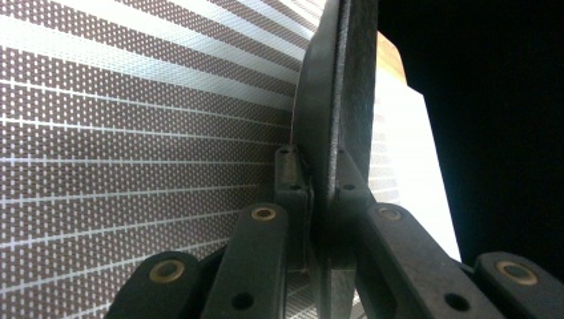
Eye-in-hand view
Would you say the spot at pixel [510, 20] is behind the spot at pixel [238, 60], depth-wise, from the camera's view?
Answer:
yes
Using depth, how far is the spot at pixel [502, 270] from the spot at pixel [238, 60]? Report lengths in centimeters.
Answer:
16.0cm
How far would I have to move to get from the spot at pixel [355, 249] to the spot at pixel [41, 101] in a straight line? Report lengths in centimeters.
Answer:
11.2cm
